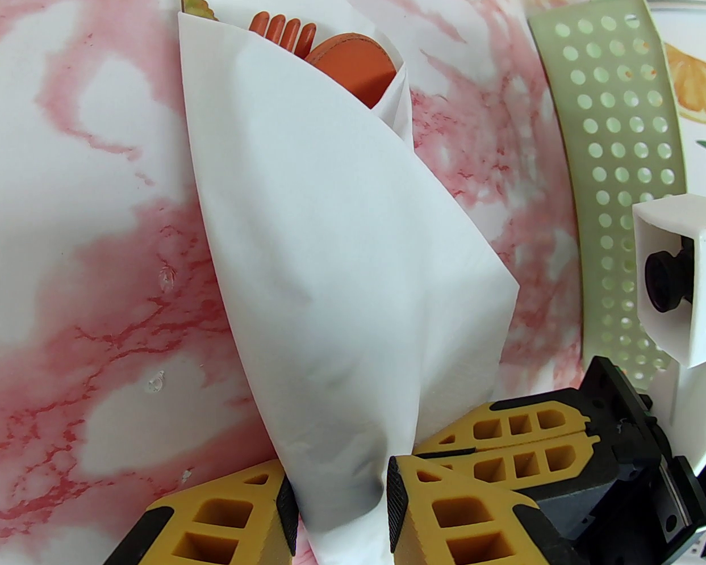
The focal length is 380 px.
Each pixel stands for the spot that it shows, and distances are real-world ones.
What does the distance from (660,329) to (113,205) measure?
0.494 ft

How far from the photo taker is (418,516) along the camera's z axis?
63 millimetres

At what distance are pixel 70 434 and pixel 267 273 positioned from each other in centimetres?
5.4

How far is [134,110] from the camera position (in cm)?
5.9

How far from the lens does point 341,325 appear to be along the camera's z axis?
0.077 meters

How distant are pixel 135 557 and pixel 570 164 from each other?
0.261 m

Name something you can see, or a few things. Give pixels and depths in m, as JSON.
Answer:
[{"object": "white paper napkin", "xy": [339, 262], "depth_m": 0.075}, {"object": "utensils", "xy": [352, 65], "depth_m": 0.076}]

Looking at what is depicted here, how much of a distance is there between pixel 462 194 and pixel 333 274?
7.4 centimetres

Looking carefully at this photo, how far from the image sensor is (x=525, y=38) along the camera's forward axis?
0.164 metres

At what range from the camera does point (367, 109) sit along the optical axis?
7.2 cm

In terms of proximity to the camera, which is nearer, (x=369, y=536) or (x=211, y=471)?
(x=211, y=471)

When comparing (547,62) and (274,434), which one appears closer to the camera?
(274,434)

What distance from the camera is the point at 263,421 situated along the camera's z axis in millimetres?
78

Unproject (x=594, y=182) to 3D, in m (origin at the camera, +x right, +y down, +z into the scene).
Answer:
(0.147, -0.060, 0.191)

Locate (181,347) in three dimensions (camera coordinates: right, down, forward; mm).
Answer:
(-35, 13, 72)

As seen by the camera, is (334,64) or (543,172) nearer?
(334,64)

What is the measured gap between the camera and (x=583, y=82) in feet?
0.531

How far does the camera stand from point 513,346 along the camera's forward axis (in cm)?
16.7
